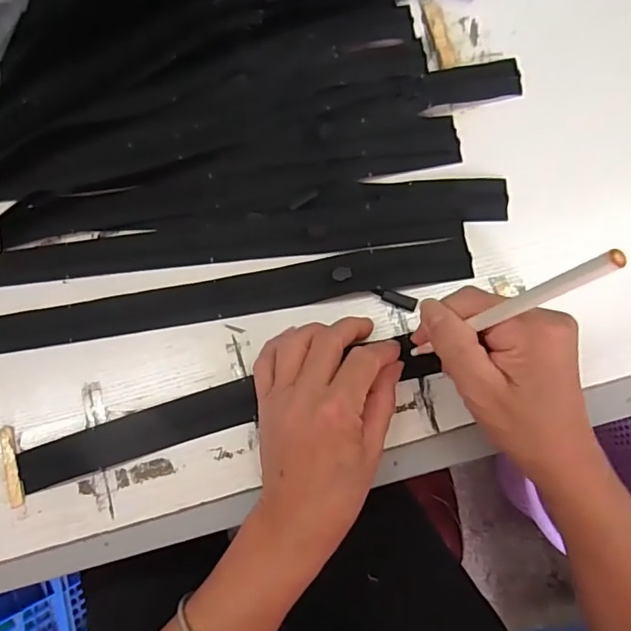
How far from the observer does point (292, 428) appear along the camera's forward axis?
0.288m

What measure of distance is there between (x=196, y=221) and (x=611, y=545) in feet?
1.084

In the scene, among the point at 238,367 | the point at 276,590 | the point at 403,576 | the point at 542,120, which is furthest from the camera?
the point at 403,576

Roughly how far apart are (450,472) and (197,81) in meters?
0.859

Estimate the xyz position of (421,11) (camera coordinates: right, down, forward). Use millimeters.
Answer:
(76, -226, 417)

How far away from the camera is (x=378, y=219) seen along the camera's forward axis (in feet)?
1.215

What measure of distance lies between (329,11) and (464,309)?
0.267m

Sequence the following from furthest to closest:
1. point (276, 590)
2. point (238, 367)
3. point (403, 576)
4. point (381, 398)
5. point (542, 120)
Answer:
1. point (403, 576)
2. point (542, 120)
3. point (238, 367)
4. point (381, 398)
5. point (276, 590)

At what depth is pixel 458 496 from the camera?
1008mm

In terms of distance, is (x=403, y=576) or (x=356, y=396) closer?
(x=356, y=396)

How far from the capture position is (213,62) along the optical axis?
40.3 cm

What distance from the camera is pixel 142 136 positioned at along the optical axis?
395 millimetres

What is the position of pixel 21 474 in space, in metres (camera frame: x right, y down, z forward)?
(-0.213, 0.115, 0.330)

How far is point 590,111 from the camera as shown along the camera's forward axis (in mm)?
391

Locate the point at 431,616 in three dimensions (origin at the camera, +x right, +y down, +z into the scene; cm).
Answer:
(10.4, 27.6, 45.7)

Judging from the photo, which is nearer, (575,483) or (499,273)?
(575,483)

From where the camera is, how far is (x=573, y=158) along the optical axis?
385 mm

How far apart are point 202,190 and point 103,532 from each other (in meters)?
0.258

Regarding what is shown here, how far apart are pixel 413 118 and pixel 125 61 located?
0.731ft

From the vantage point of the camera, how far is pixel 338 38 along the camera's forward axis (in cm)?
40.6

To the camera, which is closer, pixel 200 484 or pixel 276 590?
pixel 276 590

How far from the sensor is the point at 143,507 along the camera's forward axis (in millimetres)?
328

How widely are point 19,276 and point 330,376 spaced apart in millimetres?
262
